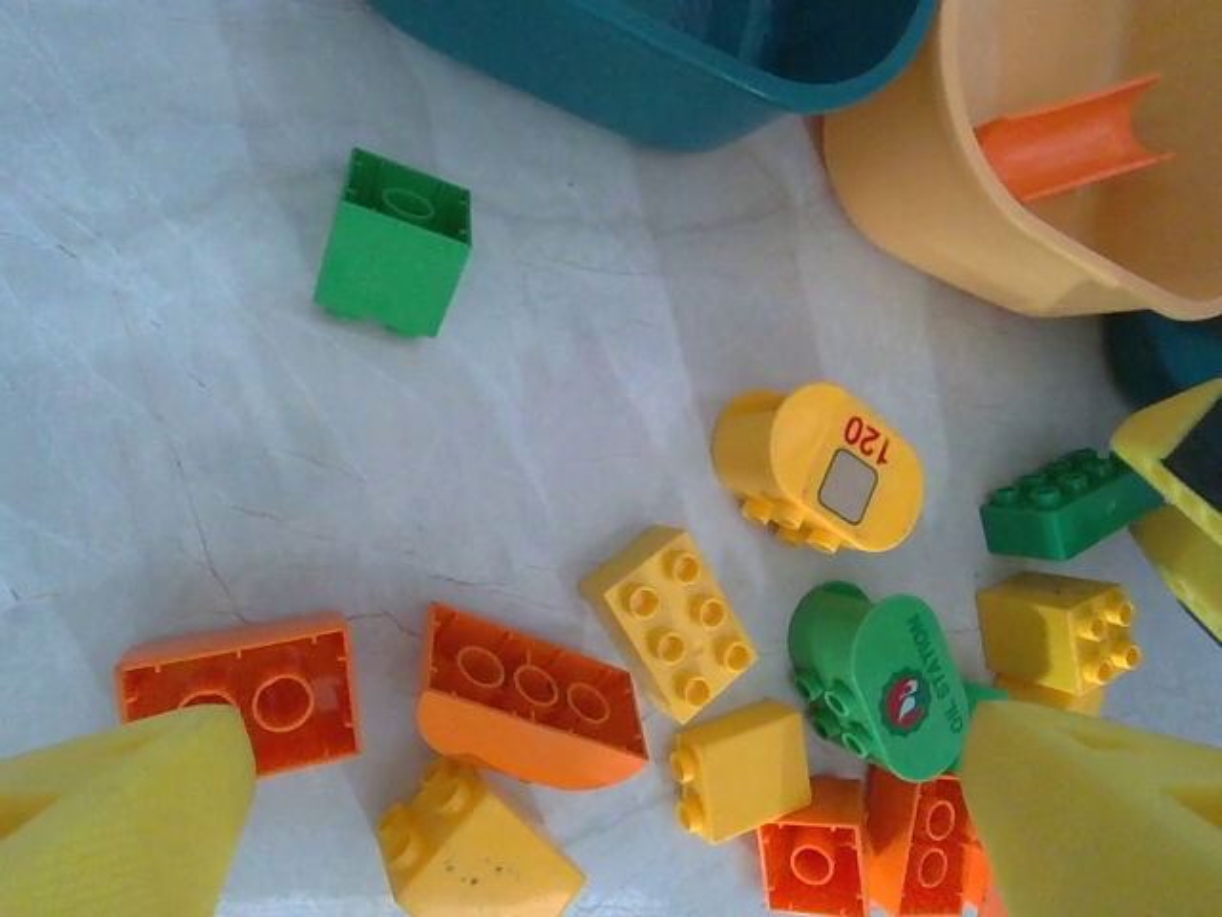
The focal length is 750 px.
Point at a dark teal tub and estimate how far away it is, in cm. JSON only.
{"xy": [676, 75], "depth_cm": 17.7}
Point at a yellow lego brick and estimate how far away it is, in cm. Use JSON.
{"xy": [659, 602], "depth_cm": 21.0}
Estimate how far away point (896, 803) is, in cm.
25.2
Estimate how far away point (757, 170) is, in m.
0.251
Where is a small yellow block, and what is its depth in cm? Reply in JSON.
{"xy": [739, 763], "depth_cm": 23.0}
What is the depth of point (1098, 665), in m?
0.258
